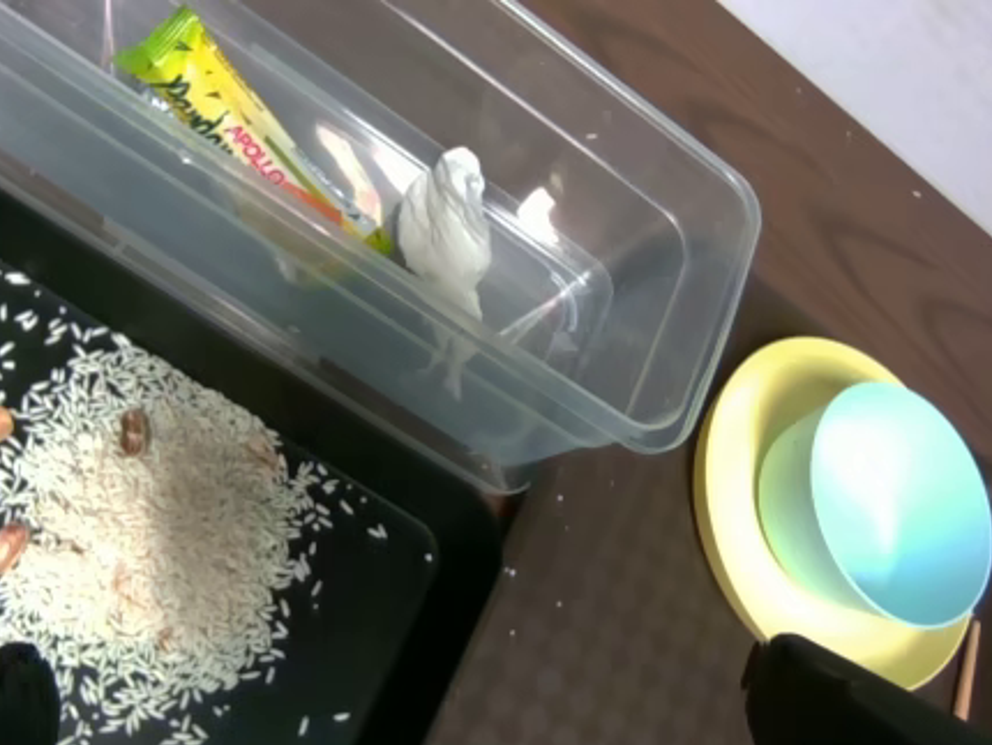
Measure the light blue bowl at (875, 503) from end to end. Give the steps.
Real size ≈ 11.7 cm
Opposite edges: (812, 414), (951, 621)
Size in the image = √((951 - 812)² + (621 - 414)²) = 249 px
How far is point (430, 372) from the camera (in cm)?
30.1
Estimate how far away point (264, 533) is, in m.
0.30
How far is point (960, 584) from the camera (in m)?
0.37
